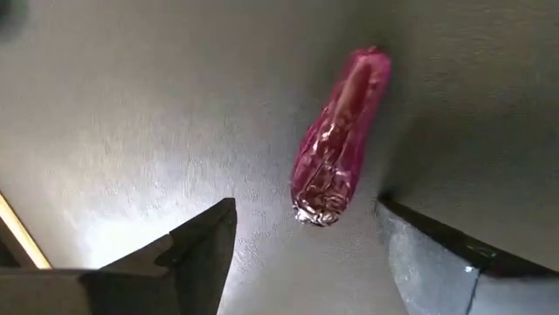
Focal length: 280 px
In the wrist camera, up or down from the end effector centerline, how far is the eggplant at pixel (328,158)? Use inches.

Up 1.1 inches.

